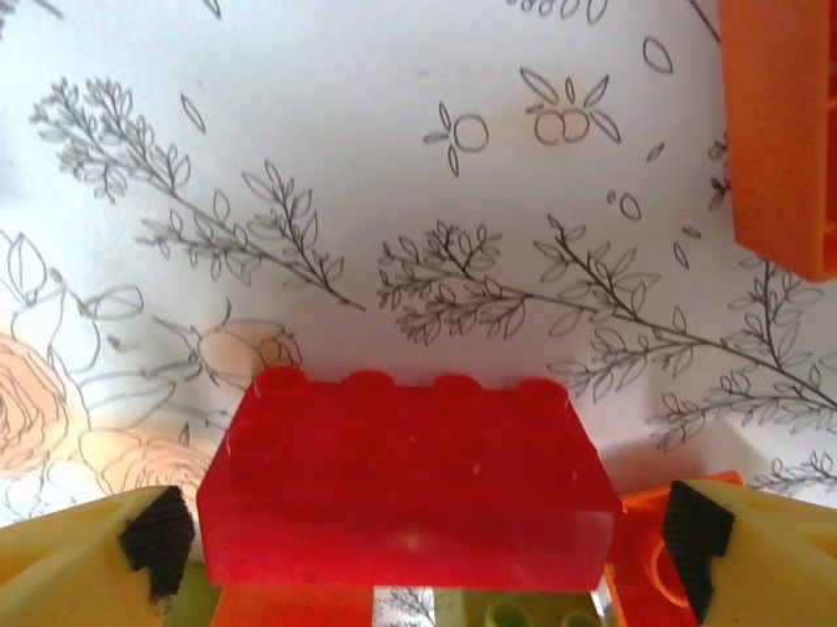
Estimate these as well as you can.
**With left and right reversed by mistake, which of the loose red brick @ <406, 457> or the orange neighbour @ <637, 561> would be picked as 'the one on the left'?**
the orange neighbour

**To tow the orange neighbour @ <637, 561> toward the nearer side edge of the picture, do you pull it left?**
no

